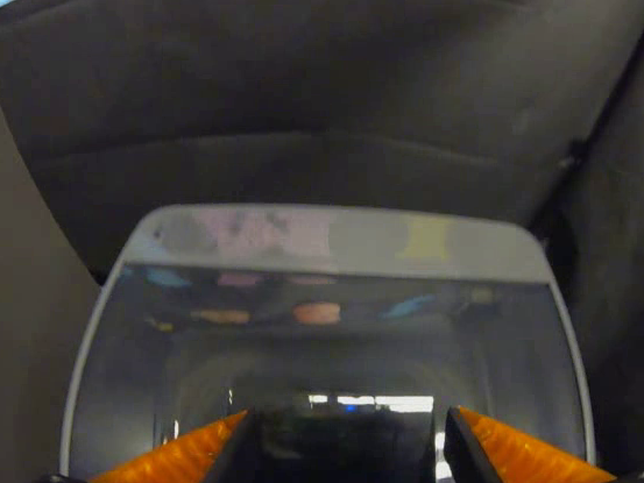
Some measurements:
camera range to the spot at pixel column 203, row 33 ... 40.3 cm
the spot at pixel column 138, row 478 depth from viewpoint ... 7.9 cm
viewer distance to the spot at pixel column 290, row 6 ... 38.3 cm
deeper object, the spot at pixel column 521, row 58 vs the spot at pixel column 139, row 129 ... The spot at pixel column 139, row 129
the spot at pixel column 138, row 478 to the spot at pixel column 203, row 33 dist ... 52.3 cm
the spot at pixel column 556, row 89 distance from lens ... 45.1 cm
